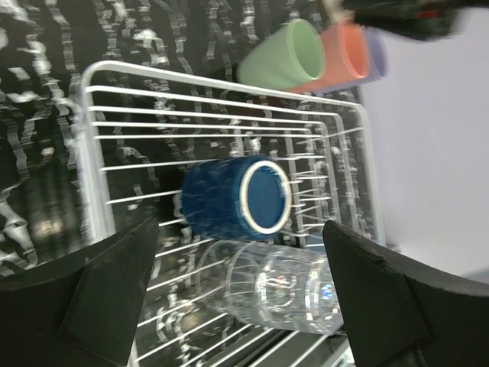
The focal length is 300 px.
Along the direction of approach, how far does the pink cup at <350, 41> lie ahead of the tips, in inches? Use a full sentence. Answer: Only counting the approach direction, the pink cup at <350, 41> is forward of the fingertip plane by 15.0 inches.
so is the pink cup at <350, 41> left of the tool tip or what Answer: no
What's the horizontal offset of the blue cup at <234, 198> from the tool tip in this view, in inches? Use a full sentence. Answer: The off-center distance of the blue cup at <234, 198> from the gripper centerline is 0.3 inches to the left.
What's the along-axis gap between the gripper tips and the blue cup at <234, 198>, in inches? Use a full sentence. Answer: Measured along the approach axis, the fingertips are short of the blue cup at <234, 198> by 3.1 inches.
